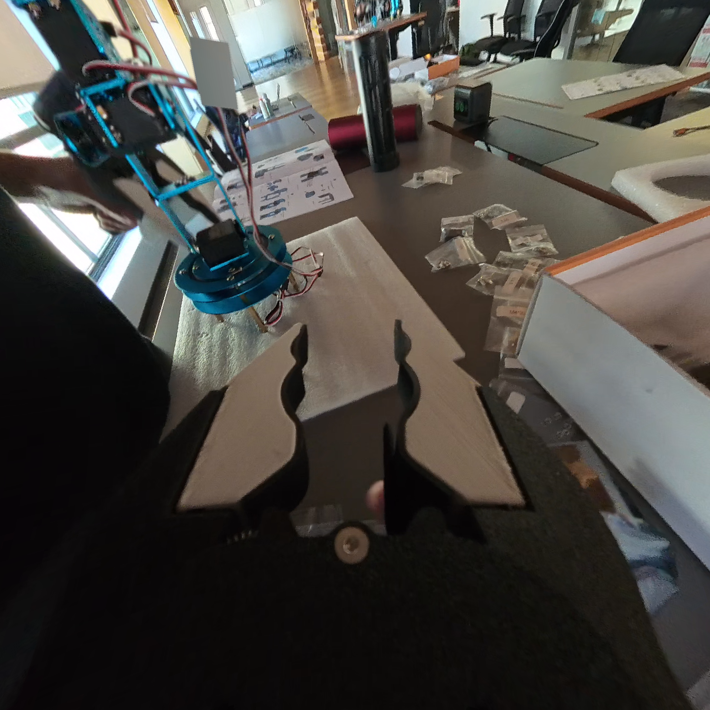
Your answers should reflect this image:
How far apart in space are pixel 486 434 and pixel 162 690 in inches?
2.90

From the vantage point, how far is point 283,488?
0.227 ft

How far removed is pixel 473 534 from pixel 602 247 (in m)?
0.203

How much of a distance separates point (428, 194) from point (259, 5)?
287.00 inches

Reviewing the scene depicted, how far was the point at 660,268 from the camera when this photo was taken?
186mm

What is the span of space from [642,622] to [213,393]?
102 mm

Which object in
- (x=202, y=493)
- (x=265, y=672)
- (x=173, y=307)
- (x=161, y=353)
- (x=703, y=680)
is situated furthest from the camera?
(x=173, y=307)

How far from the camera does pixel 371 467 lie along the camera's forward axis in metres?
0.214

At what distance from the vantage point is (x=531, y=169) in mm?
469

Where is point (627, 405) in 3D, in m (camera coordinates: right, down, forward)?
(0.145, 0.027, 0.158)

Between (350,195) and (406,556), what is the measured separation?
572 millimetres

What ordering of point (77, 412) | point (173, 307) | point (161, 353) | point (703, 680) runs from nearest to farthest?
point (703, 680)
point (77, 412)
point (161, 353)
point (173, 307)

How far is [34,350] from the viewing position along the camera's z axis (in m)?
0.200

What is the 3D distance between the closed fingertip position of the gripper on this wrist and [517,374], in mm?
157

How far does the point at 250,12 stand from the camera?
494.9cm

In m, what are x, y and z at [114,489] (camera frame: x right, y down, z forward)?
(-0.188, 0.105, 0.232)

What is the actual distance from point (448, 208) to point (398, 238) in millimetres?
92

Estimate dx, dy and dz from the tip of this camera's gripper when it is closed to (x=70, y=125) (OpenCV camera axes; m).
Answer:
(-0.223, -0.166, 0.082)

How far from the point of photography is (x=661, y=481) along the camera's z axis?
0.507ft

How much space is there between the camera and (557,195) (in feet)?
1.266

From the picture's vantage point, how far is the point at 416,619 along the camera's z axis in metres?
0.043

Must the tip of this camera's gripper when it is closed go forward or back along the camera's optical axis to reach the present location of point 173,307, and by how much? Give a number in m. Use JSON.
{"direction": "forward", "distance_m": 0.266}

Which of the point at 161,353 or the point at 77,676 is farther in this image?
the point at 161,353

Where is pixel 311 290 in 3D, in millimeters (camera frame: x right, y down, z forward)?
(-53, -78, 364)

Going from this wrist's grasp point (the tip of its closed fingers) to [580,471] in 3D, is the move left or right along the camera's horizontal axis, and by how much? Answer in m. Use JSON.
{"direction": "right", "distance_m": 0.128}

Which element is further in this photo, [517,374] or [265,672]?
[517,374]

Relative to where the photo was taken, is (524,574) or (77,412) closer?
(524,574)
